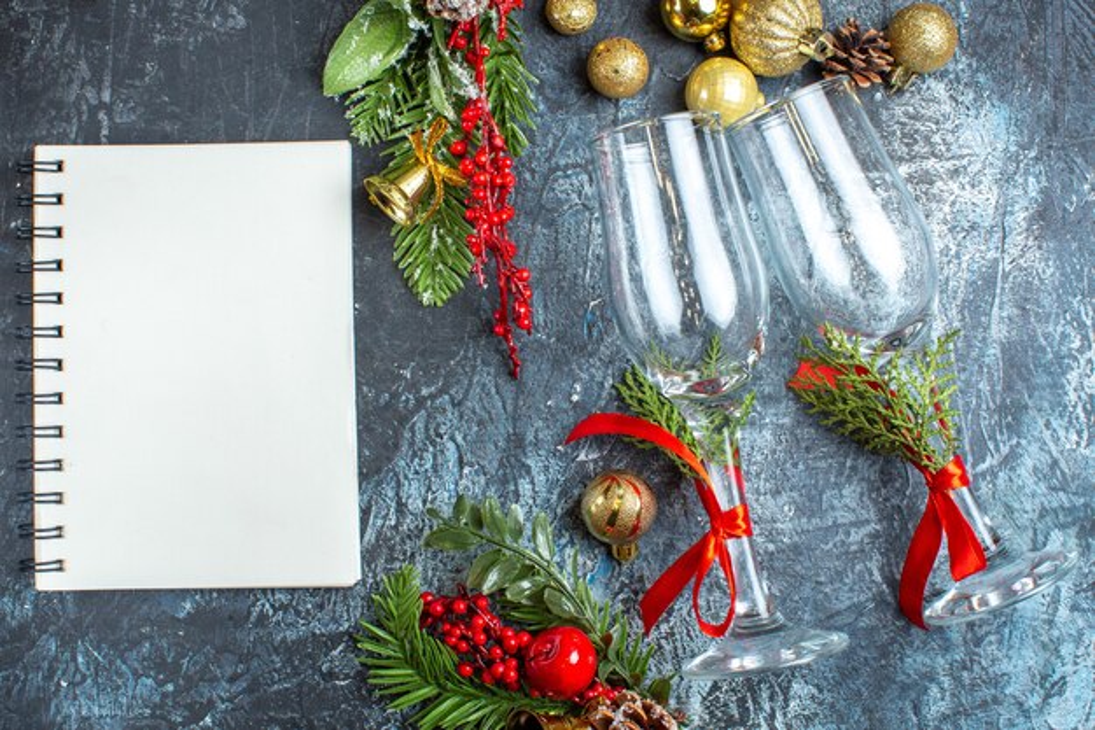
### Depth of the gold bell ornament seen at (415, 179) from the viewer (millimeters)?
759

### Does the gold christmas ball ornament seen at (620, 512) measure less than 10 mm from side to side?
no

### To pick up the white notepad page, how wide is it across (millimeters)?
144

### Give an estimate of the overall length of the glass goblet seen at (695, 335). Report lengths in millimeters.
227

